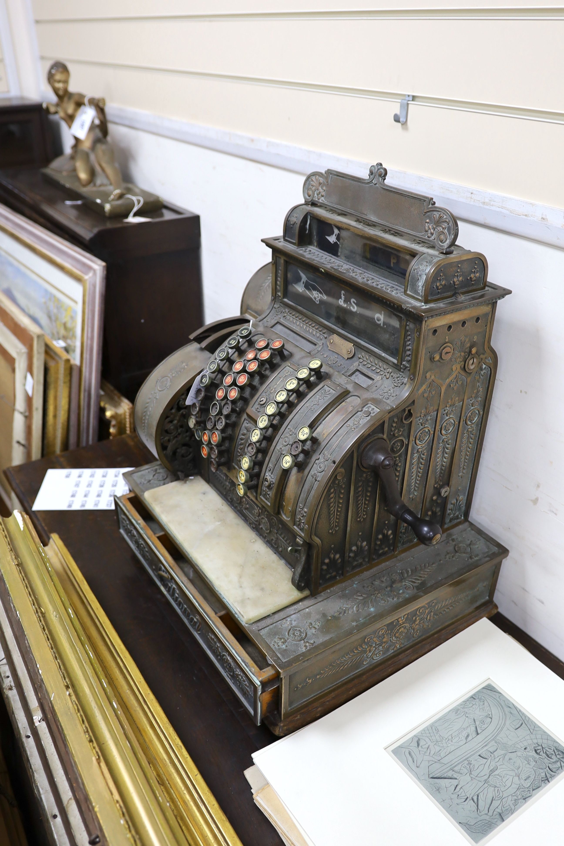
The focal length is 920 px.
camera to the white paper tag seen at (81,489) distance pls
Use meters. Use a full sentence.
The white paper tag seen at (81,489) is at a depth of 1.500 m.

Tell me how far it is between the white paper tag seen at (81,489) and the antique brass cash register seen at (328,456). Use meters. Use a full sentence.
The distance of the white paper tag seen at (81,489) from the antique brass cash register seen at (328,456) is about 0.563 m.

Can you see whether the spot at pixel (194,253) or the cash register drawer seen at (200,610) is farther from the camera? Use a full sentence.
Seen from the camera, of the spot at pixel (194,253) and the cash register drawer seen at (200,610) the further one is the spot at pixel (194,253).

